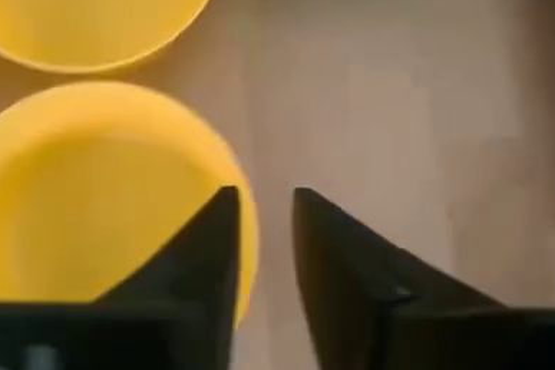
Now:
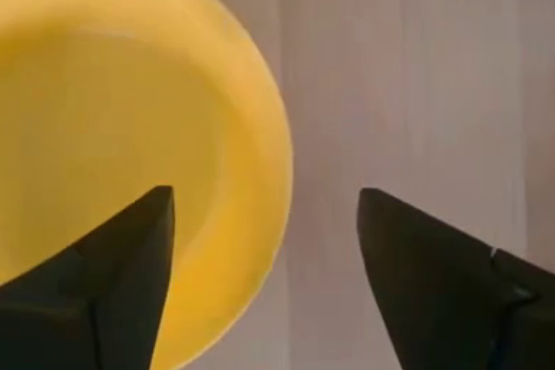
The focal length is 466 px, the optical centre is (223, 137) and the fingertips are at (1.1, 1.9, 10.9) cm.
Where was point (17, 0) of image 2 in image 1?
[57, 125]
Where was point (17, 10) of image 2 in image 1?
[56, 131]
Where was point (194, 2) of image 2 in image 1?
[181, 115]
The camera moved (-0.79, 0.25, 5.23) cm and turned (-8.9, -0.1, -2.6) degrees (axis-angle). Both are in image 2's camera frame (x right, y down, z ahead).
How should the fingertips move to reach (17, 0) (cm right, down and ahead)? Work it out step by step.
Same point in image 1: (57, 125)
Lens distortion: small
With the camera's turn undone = (57, 125) rotated by (8.9, 0.1, 2.6) degrees = (57, 44)
Shift in y = 44 - 0 = 44 px
Pixels from centre = 44 - 137 = -93 px
Depth = (focal length * move down - pixels from centre * move ahead) / shift = (466 * 0.25 - (-93) * 5.23) / 44 = (116.5 - (-486.39)) / 44 = 602.89 / 44 = 13.7 cm
Right of the camera = (x - centre x) * depth / focal length = (17 - 223) * 13.7 / 466 = -6.1 cm
Down from the camera = (y - centre y) * depth / focal length = (0 - 137) * 13.7 / 466 = -4.0 cm
Offset = (right, down, depth) - fingertips = (-6.1, -4.0, 13.7) - (1.1, 1.9, 10.9) = (-7.2, -5.9, 2.8) cm
If I closed now, would that point be between the fingertips? no
